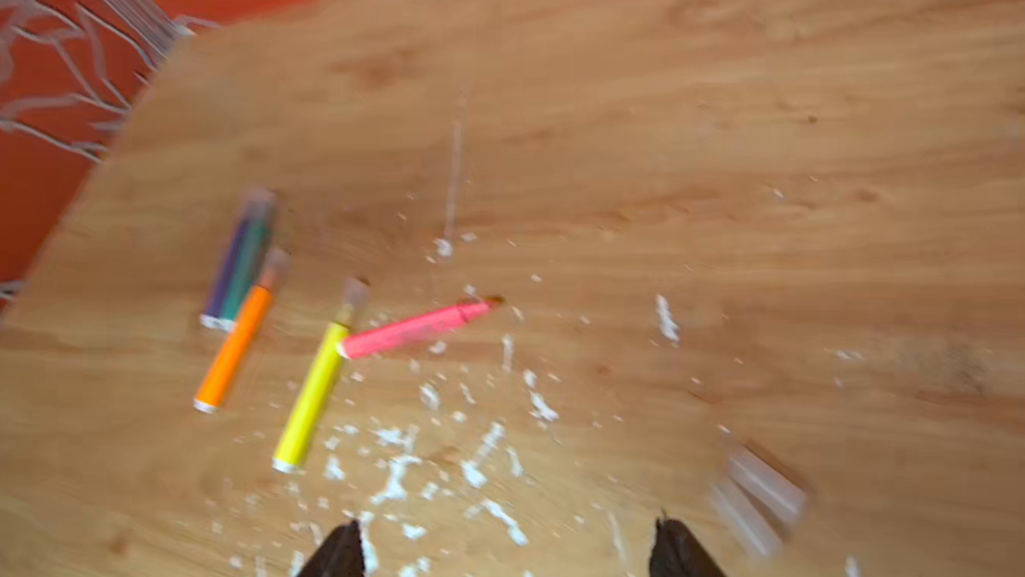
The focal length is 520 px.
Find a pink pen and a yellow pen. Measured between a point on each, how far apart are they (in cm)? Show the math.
Pink pen: pixel (425, 327), depth ≈ 36.3 cm
Yellow pen: pixel (327, 361), depth ≈ 37.8 cm
Gap in the image plane ≈ 7.8 cm
Depth gap = 37.8 - 36.3 = 1.5 cm
Total distance = √(gap in the image plane² + depth gap²) = √(7.8² + 1.5²) = 7.9 cm
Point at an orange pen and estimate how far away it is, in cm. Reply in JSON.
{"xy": [261, 295], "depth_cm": 43.9}
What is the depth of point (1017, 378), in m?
0.241
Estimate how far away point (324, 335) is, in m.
0.404
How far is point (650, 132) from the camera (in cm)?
38.4
